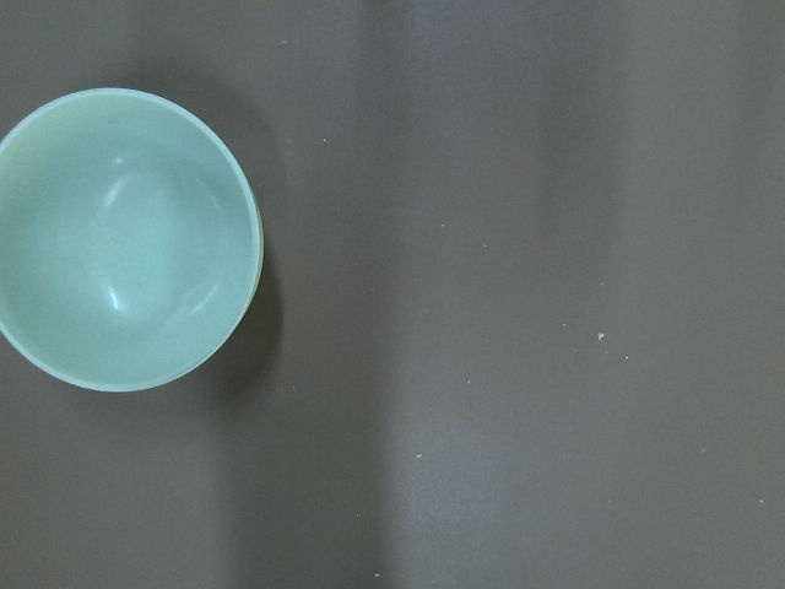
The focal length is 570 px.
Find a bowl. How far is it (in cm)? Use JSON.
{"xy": [131, 221], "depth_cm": 30.8}
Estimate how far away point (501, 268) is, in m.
0.295
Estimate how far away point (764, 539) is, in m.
0.294
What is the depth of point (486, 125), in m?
0.291
